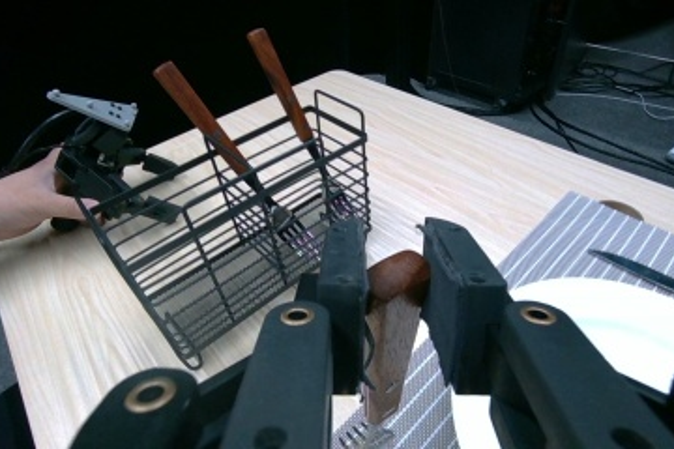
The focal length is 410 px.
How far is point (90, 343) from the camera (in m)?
0.358
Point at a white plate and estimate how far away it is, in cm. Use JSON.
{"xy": [656, 337], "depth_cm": 29.1}
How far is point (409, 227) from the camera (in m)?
0.435
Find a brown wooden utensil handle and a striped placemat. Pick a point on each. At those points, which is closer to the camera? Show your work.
Brown wooden utensil handle: pixel (169, 75), depth ≈ 29.4 cm
Striped placemat: pixel (581, 225), depth ≈ 41.5 cm
Compare the depths: 29.4 < 41.5
Answer: brown wooden utensil handle
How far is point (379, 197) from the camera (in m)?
0.476
